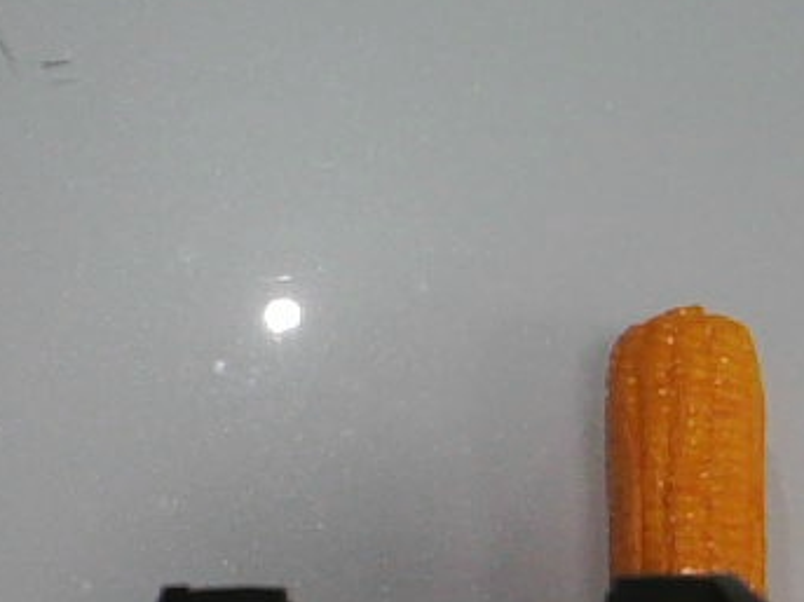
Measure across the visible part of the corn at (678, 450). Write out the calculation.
Physical size: about 4.1 cm
Edges: (608, 450), (762, 450)
Size in pixels = 762 - 608 = 154 px
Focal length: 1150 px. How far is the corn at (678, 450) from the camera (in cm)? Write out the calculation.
Distance from the camera = focal length * physical size / size in pixels = 1150 * 4.1 / 154 = 30.6 cm
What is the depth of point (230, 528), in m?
0.344
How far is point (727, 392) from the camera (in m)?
0.311
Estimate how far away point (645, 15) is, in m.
0.432
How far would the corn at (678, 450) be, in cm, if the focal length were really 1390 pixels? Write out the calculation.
Distance from the camera = focal length * physical size / size in pixels = 1390 * 4.1 / 154 = 37.0 cm
